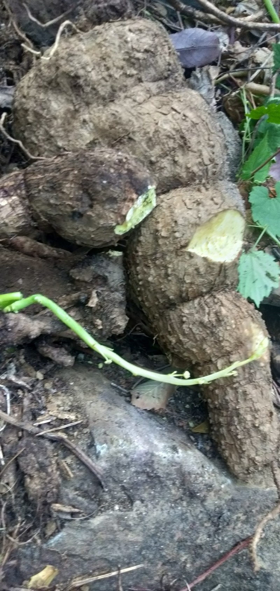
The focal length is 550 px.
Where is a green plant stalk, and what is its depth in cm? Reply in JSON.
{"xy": [246, 125], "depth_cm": 51.4}
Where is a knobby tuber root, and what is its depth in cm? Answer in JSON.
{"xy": [120, 103], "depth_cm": 43.5}
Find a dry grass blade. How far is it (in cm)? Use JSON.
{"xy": [101, 577], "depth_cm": 42.7}
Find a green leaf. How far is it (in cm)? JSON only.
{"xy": [257, 162], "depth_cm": 48.2}
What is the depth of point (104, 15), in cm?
46.4
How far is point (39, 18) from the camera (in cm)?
48.9
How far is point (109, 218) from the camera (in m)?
0.403
